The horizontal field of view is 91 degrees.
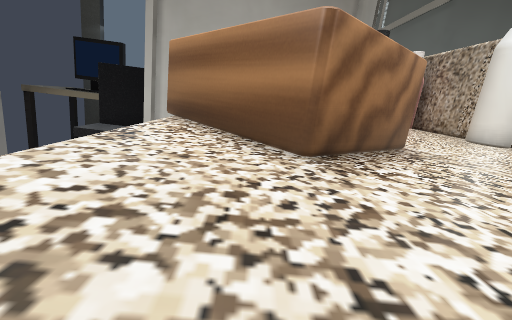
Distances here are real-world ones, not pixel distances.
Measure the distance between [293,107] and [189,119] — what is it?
0.506 feet

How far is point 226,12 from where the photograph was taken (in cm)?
171.4

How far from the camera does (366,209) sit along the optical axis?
3.57 inches

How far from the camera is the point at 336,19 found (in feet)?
0.475

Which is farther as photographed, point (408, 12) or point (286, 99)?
point (408, 12)

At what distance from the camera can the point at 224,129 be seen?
0.755 ft

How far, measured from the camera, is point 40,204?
0.217 ft

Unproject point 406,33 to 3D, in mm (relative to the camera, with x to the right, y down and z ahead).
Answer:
(650, -546, 1088)

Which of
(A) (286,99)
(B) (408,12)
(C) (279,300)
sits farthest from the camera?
(B) (408,12)

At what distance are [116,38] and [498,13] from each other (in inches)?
153.36

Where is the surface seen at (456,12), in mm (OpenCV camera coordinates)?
(654, -481, 822)

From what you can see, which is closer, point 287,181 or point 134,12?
point 287,181

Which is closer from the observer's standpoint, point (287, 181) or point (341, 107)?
point (287, 181)

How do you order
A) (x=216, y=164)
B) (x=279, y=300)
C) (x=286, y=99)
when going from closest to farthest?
1. (x=279, y=300)
2. (x=216, y=164)
3. (x=286, y=99)

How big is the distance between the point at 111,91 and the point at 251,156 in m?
2.773

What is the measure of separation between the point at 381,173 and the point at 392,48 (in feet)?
0.359

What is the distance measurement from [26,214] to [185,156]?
0.244 feet

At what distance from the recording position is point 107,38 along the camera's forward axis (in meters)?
3.376

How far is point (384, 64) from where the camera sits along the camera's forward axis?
19.3 centimetres

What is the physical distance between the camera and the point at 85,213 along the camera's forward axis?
64 millimetres

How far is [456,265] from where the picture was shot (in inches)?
2.45

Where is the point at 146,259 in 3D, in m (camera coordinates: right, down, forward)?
(-0.022, 0.020, 0.050)

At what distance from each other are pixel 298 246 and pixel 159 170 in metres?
0.068
